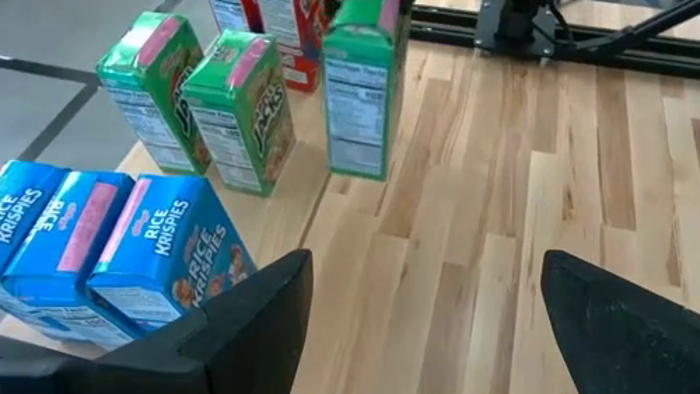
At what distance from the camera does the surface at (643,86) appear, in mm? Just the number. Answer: 658
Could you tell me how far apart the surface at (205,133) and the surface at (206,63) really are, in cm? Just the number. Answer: 5.4
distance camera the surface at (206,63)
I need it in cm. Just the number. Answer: 33.1
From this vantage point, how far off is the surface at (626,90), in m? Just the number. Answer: 0.655
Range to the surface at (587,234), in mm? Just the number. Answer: 522
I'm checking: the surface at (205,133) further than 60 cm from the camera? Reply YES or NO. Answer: NO
